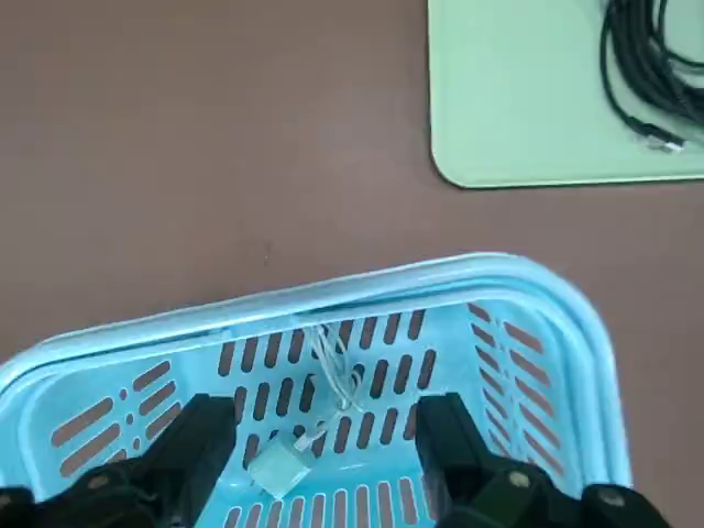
Can you tell how far pixel x=637, y=486 is from the camera? Roughly is fine. Roughly 39 cm.
Taking 10 cm as the threshold, is pixel x=303, y=298 beyond it from the camera? (yes/no) yes
So is pixel x=184, y=32 further from the camera than 70 cm, would you say? (yes/no) no
Please report the distance between the lens and pixel x=158, y=145. Roughly is fine. Roughly 37 cm from the viewpoint.
What's the distance from my viewpoint to pixel x=388, y=490? Roughly is fine. Maybe 39 cm.
Depth estimate for pixel x=545, y=244, please. Roughly is fine. It's about 37 cm away.
What's the depth to pixel x=199, y=360? Roughly is fine. Looks like 39 cm.
What's the distance between pixel x=388, y=490 and pixel x=303, y=298? Roughly is fine. 27 cm or so.
